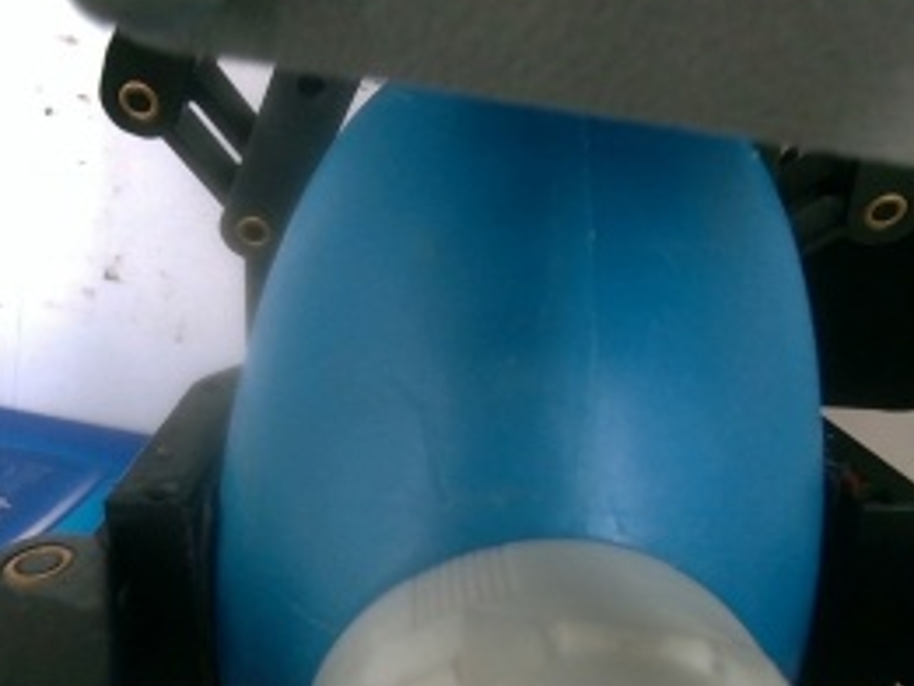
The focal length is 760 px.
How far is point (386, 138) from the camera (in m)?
0.073
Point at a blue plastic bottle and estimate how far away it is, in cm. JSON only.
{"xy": [530, 376], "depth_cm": 6.5}
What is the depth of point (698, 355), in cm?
6.7
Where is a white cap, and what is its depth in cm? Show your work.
Pixel: (548, 666)
Edges: (327, 665), (768, 665)
Size in pixels = 768 - 327 = 441 px
Real size ≈ 3.1 cm
Distance = focal length * real size / size in pixels = 760 * 3.1 / 441 = 5.3 cm
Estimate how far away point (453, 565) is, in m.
0.061
